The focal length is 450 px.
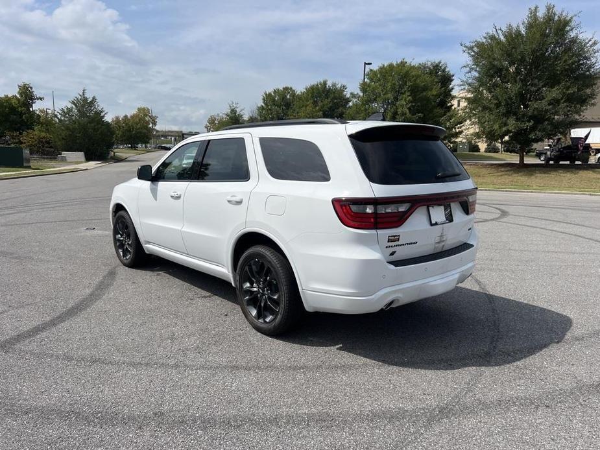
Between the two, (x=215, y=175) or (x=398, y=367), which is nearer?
(x=398, y=367)

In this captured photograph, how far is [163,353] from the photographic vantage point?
3.67m

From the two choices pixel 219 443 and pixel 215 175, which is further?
pixel 215 175

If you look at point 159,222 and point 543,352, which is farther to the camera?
point 159,222

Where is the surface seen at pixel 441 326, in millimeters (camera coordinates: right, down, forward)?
(1348, 967, 4246)

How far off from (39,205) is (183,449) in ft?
39.6

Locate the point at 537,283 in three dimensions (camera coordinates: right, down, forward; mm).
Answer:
(2968, 726, 5570)

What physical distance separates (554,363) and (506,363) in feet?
1.26

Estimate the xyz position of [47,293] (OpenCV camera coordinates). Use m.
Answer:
(-2.89, 0.78, 5.08)

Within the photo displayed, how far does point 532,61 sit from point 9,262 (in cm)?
2391

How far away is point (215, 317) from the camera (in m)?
4.43

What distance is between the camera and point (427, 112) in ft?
108

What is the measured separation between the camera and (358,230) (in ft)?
10.7

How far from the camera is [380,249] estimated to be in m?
3.31

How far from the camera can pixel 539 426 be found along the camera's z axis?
2.72 meters

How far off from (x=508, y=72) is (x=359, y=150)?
23.0 meters

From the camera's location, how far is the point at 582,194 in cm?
1728

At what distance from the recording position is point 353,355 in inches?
144

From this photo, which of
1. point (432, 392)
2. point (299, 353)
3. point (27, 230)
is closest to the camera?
point (432, 392)

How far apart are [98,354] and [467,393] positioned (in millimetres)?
2856

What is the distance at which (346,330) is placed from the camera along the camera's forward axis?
4160 mm

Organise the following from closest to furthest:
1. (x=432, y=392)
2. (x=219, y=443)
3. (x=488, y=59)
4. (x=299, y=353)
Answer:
(x=219, y=443) → (x=432, y=392) → (x=299, y=353) → (x=488, y=59)

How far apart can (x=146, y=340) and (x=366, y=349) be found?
6.24 ft
